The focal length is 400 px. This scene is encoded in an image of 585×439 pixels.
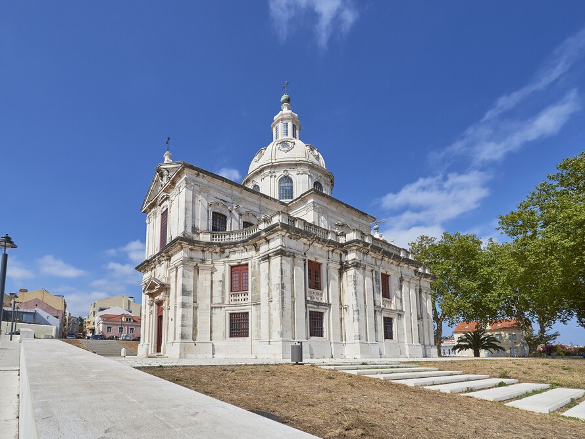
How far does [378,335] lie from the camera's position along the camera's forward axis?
27.1m

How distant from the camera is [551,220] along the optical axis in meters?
26.8

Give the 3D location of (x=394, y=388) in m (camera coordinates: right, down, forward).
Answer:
(2.88, 4.79, 11.32)

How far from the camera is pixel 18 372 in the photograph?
45.7 feet

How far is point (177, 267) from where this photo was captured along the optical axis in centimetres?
2465

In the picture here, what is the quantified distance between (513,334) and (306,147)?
4698cm

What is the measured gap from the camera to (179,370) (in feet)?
42.2

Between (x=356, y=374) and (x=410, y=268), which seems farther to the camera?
(x=410, y=268)

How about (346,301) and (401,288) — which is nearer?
(346,301)

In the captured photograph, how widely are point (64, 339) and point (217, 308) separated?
20.0 metres

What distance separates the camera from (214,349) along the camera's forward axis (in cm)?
2377

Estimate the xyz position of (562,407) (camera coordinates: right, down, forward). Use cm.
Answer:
(656, 458, 986)

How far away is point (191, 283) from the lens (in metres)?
24.2

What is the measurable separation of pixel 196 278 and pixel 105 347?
10.7 m

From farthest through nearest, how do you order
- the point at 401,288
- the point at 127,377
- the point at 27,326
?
1. the point at 27,326
2. the point at 401,288
3. the point at 127,377

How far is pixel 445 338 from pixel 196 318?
69218 millimetres

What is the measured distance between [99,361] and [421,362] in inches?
669

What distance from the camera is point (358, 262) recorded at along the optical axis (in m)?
26.1

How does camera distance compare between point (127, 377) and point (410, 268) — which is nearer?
point (127, 377)

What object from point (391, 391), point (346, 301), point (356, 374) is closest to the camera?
point (391, 391)

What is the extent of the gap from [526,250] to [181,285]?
23.6 meters

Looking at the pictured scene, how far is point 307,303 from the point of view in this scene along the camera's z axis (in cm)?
2358

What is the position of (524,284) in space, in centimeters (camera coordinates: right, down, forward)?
(1736, 485, 3034)
